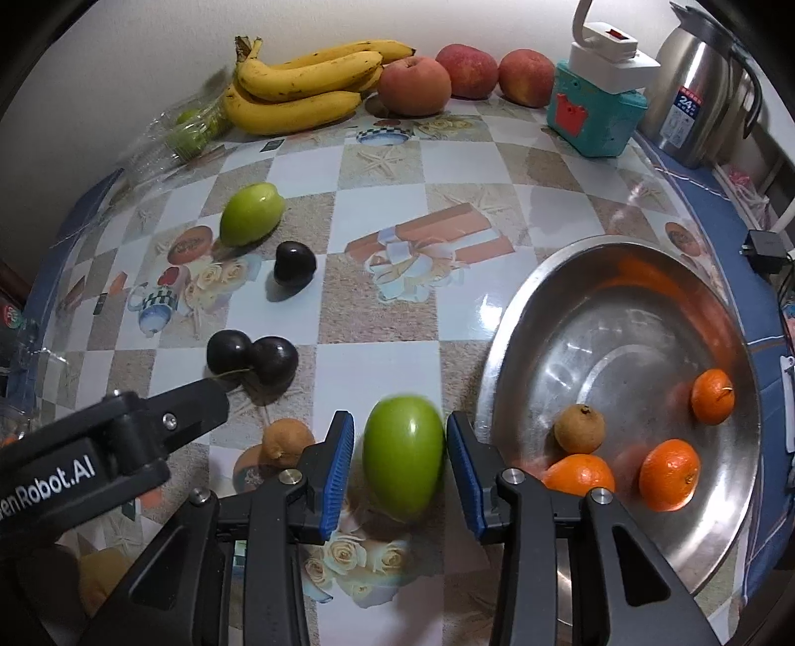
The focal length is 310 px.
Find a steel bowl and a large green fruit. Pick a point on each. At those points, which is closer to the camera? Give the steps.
Steel bowl: pixel (614, 328), depth ≈ 15.4 cm
Large green fruit: pixel (404, 431), depth ≈ 11.4 cm
Depths: 11.4 < 15.4
Closer to the camera: large green fruit
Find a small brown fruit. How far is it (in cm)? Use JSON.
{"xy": [578, 429], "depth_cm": 11.8}
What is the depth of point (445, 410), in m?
0.15
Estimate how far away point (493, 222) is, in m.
0.19
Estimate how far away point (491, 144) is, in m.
0.22
